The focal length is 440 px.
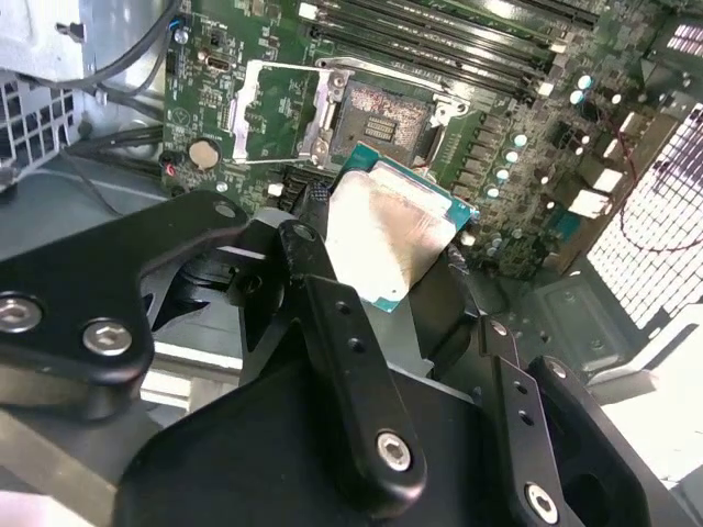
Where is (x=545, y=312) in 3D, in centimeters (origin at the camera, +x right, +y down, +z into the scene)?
(13.3, 3.5, 29.5)

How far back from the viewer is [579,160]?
0.994 feet

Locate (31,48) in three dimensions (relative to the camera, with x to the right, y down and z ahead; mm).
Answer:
(-144, -96, 195)

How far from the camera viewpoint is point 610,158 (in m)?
0.29

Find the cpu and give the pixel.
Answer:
(386,228)

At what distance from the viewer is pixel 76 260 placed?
0.227ft

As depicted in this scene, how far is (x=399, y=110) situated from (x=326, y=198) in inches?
6.74

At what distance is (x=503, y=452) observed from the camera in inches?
2.86

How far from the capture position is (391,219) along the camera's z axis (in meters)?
0.14

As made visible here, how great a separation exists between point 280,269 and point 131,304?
0.134 feet

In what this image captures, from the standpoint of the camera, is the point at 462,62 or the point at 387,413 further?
the point at 462,62

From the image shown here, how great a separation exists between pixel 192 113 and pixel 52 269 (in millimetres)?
255

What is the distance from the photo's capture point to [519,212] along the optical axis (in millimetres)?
329

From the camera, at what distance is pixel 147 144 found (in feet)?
1.03

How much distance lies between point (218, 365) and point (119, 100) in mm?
208

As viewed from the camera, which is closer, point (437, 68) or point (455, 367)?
point (455, 367)

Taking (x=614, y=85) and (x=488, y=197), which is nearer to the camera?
(x=614, y=85)

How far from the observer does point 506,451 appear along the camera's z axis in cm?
7.3
